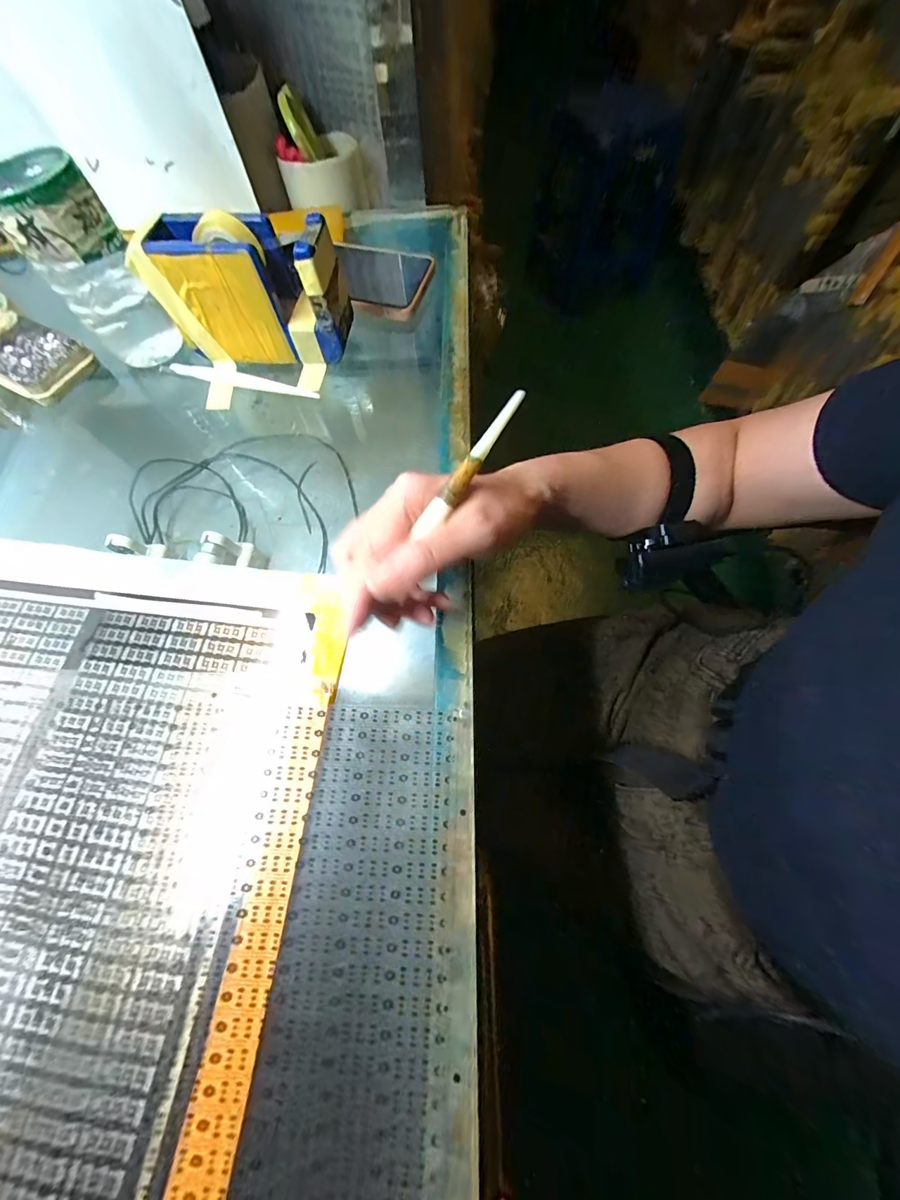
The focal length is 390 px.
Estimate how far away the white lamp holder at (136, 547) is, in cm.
41.3
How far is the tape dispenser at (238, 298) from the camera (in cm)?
29.9
